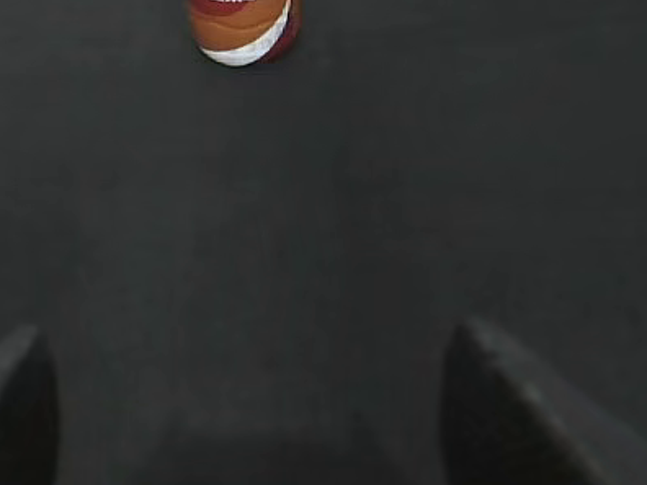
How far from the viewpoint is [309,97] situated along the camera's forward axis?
35.0 centimetres

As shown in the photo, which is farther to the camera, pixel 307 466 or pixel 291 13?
pixel 291 13

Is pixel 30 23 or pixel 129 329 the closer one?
pixel 129 329

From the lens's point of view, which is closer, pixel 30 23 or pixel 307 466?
pixel 307 466

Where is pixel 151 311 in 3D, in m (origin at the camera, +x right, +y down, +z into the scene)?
(-0.063, 0.025, 0.289)

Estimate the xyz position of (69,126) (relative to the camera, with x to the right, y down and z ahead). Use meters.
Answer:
(-0.113, -0.052, 0.348)

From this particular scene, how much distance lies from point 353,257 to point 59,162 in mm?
135

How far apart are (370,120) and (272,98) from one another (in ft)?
0.148

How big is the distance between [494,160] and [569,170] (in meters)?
0.028

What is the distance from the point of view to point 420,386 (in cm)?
26.7

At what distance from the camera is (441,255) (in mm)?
297

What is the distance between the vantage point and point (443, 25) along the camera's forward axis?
0.372 metres

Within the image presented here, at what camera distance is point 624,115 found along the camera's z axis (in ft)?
1.091

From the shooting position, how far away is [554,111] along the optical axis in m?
0.336

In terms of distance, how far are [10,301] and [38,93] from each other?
0.376 ft

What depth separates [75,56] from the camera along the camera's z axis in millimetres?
376

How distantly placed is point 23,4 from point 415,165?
228 mm

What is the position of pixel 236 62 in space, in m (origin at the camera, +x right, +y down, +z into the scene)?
(-0.039, -0.081, 0.358)

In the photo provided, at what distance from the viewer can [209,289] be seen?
0.293 m

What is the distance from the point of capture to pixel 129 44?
14.91 inches

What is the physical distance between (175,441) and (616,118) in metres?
0.213
